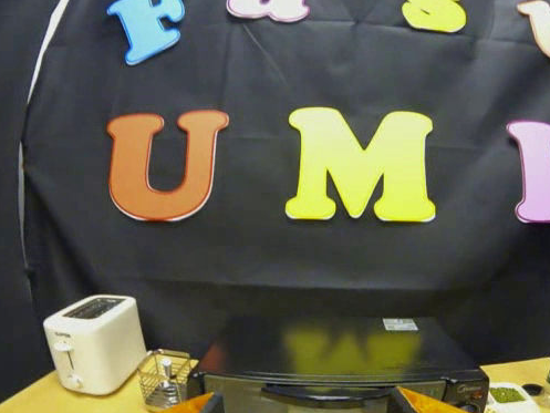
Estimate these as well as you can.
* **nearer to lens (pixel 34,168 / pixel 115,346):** pixel 115,346
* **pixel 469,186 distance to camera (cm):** 71.5
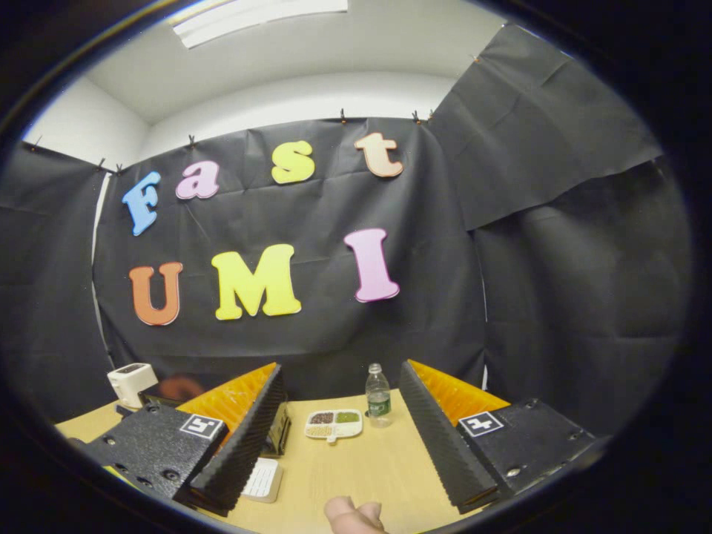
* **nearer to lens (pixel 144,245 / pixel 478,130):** pixel 478,130
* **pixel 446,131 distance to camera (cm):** 88.3
